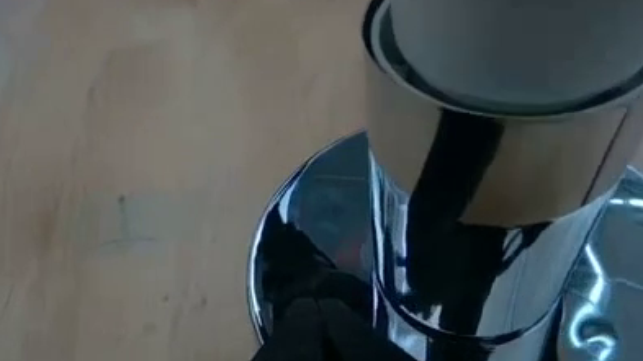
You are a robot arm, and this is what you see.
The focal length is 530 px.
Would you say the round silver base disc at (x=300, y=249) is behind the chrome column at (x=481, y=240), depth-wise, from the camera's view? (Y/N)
Y.
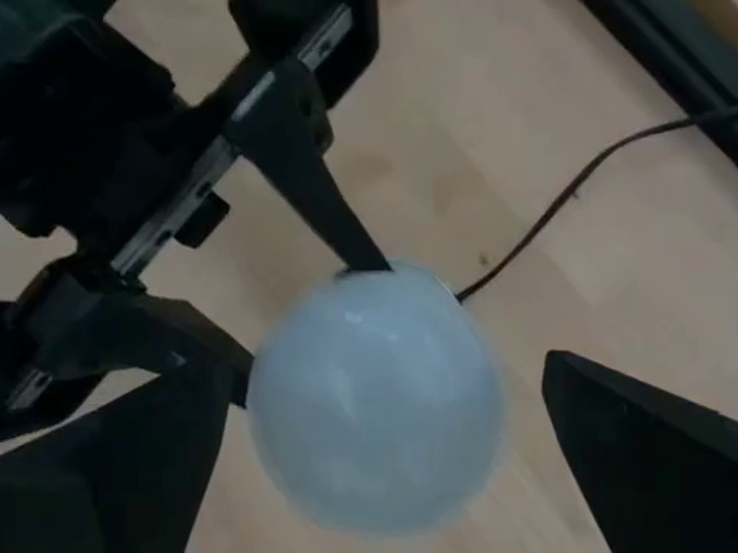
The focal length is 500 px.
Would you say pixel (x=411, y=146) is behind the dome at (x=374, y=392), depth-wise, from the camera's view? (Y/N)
Y.
